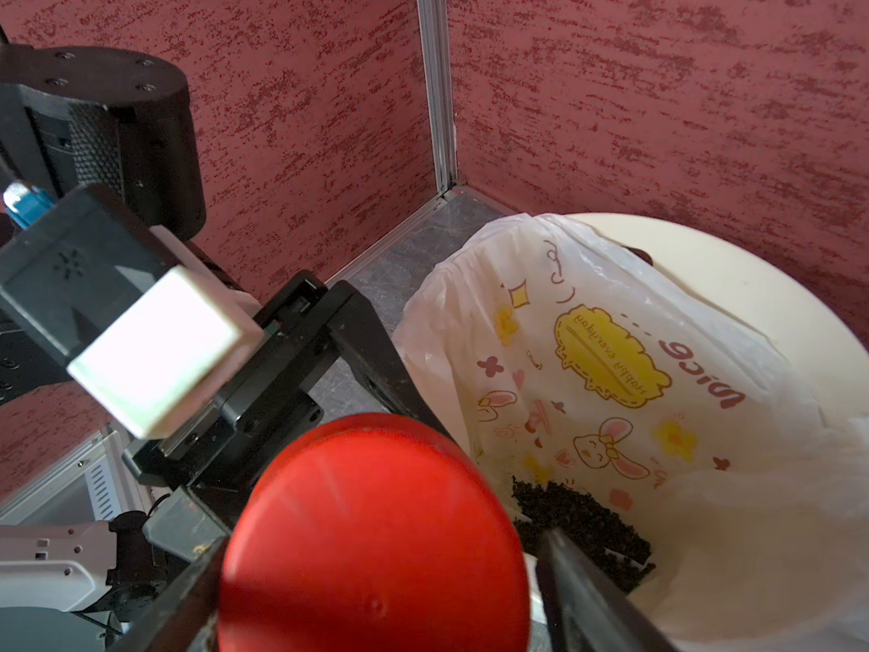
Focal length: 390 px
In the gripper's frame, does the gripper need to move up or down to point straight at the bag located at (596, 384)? Down.
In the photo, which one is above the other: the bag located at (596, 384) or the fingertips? The bag located at (596, 384).
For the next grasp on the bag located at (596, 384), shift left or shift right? Right.
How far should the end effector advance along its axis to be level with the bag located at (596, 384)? 24.4 cm.
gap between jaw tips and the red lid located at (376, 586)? 2.1 cm.
